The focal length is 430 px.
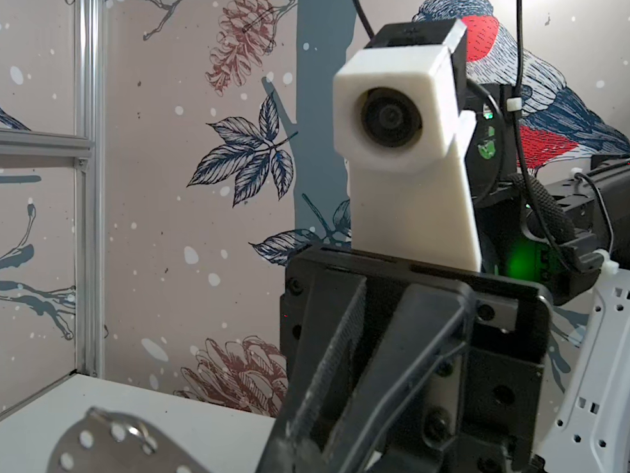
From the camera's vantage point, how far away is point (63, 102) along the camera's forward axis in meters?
0.762

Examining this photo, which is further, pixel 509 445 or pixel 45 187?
pixel 45 187

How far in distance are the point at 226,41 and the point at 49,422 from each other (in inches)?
25.63

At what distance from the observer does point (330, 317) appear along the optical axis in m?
0.146

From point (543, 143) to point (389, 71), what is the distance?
2.044 feet

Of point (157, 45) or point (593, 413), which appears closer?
point (593, 413)

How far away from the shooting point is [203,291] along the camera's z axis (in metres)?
0.810

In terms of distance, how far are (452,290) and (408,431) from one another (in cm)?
4.7

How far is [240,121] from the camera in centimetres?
73.9

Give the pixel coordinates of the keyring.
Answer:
(149, 439)

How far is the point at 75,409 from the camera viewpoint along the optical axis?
0.714 metres

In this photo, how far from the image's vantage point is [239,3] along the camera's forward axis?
708mm

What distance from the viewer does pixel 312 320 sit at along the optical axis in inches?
5.73

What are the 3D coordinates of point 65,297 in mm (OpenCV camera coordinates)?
(-491, 111, 825)

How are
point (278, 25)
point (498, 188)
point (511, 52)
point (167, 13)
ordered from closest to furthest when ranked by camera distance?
point (498, 188) < point (511, 52) < point (278, 25) < point (167, 13)

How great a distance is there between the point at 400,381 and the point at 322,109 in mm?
624

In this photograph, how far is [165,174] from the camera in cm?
79.1

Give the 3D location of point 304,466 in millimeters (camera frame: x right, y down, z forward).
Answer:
(-2, 41, 86)
